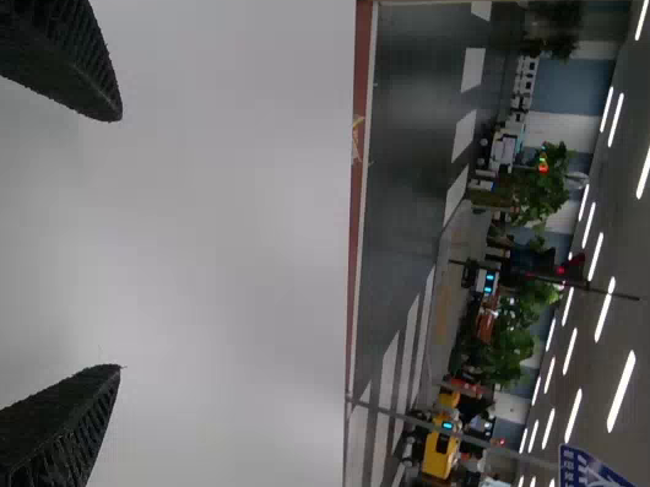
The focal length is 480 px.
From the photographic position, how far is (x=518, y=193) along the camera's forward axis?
8.76 m

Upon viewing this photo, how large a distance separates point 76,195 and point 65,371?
93mm

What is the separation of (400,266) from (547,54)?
8.56 m

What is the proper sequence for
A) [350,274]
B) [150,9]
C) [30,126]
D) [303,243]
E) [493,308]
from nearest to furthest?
[30,126] < [150,9] < [303,243] < [350,274] < [493,308]

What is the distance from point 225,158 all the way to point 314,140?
14.8 centimetres

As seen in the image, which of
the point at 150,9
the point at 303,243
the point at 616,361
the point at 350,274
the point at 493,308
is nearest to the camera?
the point at 150,9

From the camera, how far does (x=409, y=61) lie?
3.91 m

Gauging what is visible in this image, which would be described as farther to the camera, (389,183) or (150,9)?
(389,183)

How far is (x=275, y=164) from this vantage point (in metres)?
0.40

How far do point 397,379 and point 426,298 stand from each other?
129.9 centimetres

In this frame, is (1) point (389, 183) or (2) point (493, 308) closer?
(1) point (389, 183)

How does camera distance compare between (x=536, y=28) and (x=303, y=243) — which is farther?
(x=536, y=28)

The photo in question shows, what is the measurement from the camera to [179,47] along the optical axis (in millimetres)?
272

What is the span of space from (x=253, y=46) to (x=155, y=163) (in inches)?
4.82

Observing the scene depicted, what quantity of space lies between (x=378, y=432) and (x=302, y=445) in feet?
16.79

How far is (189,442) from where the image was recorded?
14.25 inches

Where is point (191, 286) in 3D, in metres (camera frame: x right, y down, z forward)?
(-0.091, 0.029, 0.327)

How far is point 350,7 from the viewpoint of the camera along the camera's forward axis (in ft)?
1.59

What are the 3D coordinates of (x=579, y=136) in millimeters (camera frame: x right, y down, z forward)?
(5704, -2398, 10875)

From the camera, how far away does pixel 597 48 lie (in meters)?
10.48

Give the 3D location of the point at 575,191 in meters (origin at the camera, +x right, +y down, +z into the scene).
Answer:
(5.336, -1.099, 10.338)

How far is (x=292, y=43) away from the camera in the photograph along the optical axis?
0.39 m

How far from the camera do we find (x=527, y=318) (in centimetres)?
1046.4
